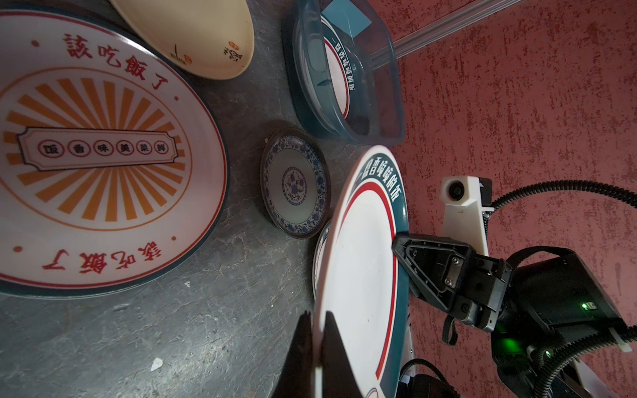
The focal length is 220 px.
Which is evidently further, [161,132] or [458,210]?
[458,210]

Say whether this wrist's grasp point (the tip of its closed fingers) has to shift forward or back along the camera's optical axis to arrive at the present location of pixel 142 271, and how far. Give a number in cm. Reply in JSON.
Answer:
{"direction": "forward", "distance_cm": 7.8}

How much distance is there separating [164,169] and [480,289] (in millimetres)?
308

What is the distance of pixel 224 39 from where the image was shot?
26.1 centimetres

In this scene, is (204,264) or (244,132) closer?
(204,264)

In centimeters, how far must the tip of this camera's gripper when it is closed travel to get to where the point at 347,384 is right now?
3.5

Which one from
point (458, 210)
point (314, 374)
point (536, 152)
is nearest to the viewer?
point (314, 374)

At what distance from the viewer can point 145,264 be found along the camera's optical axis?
176mm

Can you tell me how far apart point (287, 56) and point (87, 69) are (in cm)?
24.9

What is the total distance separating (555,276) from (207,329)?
34.4cm

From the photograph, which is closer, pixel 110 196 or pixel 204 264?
pixel 110 196

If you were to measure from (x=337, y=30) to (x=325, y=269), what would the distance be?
1.614ft

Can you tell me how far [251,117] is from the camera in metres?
0.288

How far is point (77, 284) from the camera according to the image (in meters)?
0.145

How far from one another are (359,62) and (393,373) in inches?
23.09

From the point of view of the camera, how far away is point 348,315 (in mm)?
138

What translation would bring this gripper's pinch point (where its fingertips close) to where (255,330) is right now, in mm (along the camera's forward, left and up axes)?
(170, 71, -95)

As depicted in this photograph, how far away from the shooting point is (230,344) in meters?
0.238

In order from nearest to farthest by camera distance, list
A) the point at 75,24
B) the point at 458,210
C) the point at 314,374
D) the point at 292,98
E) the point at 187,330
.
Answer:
1. the point at 314,374
2. the point at 75,24
3. the point at 187,330
4. the point at 458,210
5. the point at 292,98

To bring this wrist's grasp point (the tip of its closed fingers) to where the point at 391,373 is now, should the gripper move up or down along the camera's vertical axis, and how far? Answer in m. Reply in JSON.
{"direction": "down", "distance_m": 0.086}

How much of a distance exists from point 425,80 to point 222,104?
0.625 m

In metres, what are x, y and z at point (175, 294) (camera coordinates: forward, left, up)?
(0.202, 0.127, -0.082)

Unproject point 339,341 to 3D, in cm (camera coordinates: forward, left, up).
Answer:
(7.6, -0.8, -4.6)

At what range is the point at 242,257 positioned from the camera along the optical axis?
0.851 ft

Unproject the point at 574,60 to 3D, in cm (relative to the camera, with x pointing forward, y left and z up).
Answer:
(48.3, -55.9, 27.8)

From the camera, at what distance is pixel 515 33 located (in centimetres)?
53.5

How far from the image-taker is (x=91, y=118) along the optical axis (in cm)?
16.5
